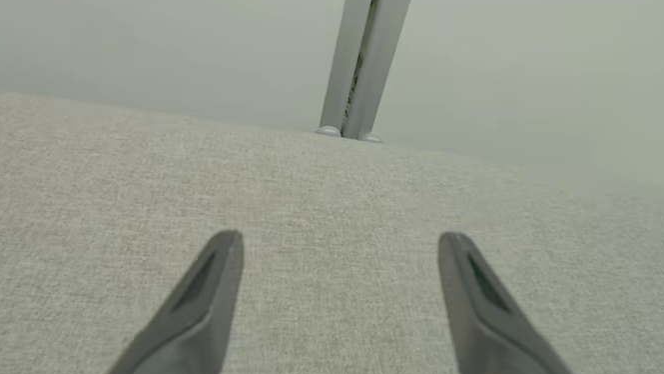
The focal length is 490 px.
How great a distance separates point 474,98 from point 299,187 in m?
0.484

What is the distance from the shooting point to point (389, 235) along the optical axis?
270 millimetres

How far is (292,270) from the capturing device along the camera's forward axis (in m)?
0.229

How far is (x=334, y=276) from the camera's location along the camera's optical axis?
23.2 cm

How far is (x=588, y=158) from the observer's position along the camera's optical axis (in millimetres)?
793

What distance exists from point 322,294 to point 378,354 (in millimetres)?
39

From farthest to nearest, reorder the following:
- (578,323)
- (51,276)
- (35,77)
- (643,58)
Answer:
(643,58), (35,77), (578,323), (51,276)

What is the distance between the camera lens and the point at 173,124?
0.349 m

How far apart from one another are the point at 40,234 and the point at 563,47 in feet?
2.237

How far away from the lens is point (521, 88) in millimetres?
708

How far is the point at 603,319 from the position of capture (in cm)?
24.7

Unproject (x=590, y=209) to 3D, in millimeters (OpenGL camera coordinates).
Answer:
(192, -17, -361)

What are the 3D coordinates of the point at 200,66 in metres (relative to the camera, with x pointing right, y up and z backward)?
(-0.165, 0.151, -0.619)

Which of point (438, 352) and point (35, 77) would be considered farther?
point (35, 77)

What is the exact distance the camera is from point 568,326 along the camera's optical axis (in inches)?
9.33

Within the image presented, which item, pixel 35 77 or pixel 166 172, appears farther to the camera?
pixel 35 77

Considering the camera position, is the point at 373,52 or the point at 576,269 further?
the point at 373,52

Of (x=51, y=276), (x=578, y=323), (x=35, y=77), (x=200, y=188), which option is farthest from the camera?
(x=35, y=77)

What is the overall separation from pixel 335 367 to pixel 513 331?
0.407ft

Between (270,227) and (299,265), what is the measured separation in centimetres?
3.1

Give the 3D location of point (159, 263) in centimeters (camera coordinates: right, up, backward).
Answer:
(-7.8, -3.4, -21.6)

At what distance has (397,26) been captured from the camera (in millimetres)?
634

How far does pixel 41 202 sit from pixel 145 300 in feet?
0.280
